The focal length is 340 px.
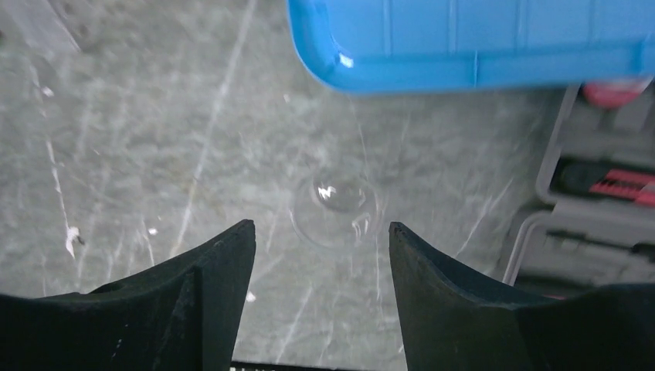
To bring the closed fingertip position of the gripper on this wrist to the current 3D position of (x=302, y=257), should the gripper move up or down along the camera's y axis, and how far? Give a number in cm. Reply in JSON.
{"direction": "down", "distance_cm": 4.6}

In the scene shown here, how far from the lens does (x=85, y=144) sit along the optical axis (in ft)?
0.936

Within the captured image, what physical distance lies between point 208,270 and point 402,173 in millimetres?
199

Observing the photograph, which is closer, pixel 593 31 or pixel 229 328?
pixel 229 328

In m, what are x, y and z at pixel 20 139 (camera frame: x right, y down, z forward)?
(-0.273, -0.039, 0.289)

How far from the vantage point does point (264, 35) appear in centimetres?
25.0

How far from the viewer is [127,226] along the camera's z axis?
11.88 inches

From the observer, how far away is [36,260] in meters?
0.320

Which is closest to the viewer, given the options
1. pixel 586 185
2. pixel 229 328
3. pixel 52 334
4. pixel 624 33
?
pixel 52 334

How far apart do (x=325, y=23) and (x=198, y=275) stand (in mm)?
197

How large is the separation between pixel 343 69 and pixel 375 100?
0.036 metres

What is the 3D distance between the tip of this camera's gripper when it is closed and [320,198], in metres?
0.130

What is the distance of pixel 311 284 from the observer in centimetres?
30.0

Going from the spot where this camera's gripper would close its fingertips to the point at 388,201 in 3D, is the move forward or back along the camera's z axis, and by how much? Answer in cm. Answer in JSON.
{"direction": "forward", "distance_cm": 12.5}

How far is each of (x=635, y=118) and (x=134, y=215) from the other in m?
0.399

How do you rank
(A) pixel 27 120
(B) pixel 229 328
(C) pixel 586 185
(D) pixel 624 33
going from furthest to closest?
(A) pixel 27 120, (C) pixel 586 185, (D) pixel 624 33, (B) pixel 229 328

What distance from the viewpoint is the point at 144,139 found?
27.9 cm

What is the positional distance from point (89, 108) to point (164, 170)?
0.258ft

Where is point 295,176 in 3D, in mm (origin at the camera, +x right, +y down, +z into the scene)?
(-31, -6, 276)

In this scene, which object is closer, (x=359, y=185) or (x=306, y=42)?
(x=306, y=42)

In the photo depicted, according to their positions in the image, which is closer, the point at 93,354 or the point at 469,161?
the point at 93,354

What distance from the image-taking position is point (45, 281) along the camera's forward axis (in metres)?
0.326

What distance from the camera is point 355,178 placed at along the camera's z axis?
27.2cm

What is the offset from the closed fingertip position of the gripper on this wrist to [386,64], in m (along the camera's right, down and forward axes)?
(0.042, -0.101, 0.080)

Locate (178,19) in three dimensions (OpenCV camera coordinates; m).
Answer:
(-0.118, -0.125, 0.252)

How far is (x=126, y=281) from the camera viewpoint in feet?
0.262

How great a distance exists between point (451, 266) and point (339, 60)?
18.3 cm
